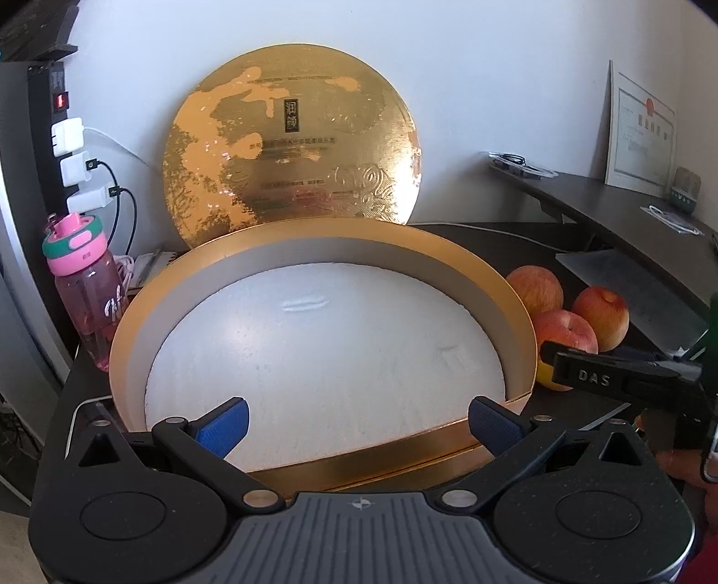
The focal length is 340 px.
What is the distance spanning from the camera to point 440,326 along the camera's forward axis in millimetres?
355

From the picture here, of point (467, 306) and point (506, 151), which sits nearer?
point (467, 306)

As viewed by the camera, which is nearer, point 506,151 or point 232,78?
point 232,78

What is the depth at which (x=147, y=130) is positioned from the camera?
41.0 cm

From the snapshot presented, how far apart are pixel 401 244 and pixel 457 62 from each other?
36.3 centimetres

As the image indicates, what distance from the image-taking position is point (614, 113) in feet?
1.787

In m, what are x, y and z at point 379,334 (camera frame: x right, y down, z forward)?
(0.021, 0.043, 0.344)

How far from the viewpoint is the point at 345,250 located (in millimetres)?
441

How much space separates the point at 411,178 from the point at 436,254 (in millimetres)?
141

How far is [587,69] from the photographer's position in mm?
500

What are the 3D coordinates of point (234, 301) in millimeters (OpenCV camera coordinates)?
(-145, 10, 379)

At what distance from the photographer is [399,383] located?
0.960 feet

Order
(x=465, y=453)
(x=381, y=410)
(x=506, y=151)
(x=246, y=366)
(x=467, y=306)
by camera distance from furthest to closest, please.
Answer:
(x=506, y=151) → (x=467, y=306) → (x=246, y=366) → (x=381, y=410) → (x=465, y=453)

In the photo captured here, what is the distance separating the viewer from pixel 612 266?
52.6cm

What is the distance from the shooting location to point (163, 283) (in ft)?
1.030

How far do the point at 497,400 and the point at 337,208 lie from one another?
0.314m

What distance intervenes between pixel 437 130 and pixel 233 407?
0.563 m

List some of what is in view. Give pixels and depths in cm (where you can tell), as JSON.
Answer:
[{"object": "power strip", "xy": [58, 78]}, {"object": "round gold box", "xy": [518, 316], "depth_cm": 27.8}, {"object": "pink water bottle", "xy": [86, 289]}]
